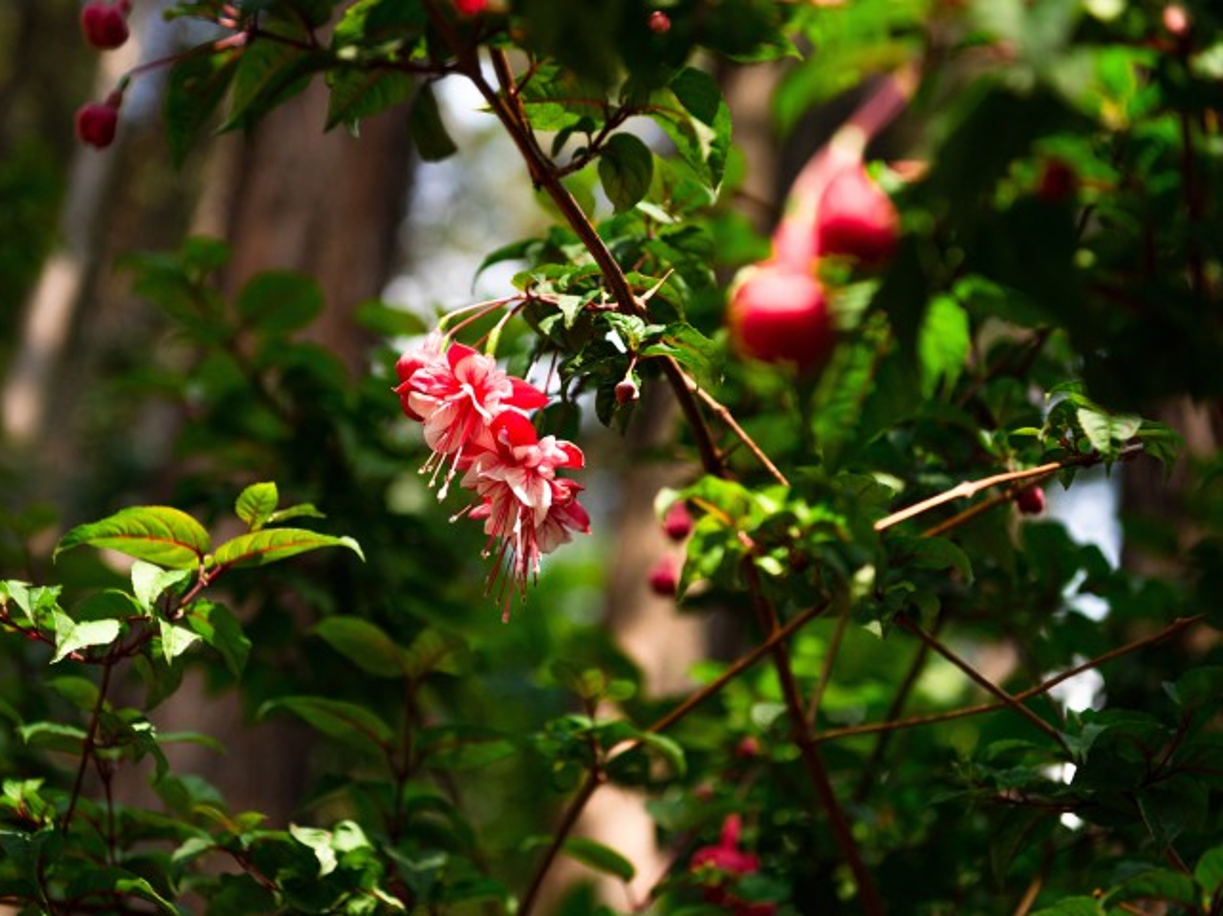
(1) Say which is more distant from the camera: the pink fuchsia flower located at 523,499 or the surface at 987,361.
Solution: the surface at 987,361
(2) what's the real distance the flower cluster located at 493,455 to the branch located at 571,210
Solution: 2.8 in
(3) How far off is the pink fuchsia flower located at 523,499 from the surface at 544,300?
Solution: 2.4 in
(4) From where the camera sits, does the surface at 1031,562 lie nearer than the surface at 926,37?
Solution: nope
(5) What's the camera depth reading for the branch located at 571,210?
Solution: 22.3 in
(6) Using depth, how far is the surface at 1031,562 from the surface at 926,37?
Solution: 13.2 in
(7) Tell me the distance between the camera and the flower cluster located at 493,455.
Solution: 22.8 in
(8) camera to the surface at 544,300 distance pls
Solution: 23.3 in
